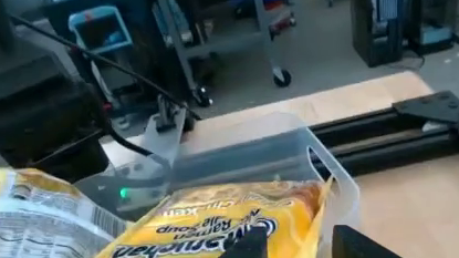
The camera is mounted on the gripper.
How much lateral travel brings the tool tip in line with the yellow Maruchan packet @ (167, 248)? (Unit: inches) left: 2.3
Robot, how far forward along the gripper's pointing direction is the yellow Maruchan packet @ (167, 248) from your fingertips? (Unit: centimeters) 6.2
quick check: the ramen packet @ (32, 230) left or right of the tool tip left
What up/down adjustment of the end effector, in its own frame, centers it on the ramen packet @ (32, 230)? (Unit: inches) down: 1.6
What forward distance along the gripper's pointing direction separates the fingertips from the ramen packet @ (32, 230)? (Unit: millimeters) 80
